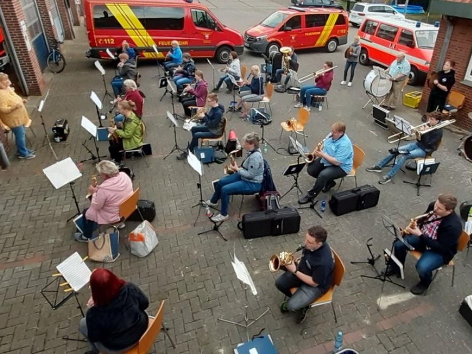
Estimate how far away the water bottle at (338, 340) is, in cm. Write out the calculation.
Endpoints: (339, 331), (336, 351)
Actual size ≈ 24.6 cm
Apparent size = √((339 - 336)² + (351 - 331)²) = 20 px
Focal length ≈ 350 px
Depth = focal length × actual size / apparent size = 350 × 24.6 / 20 = 430.5 cm
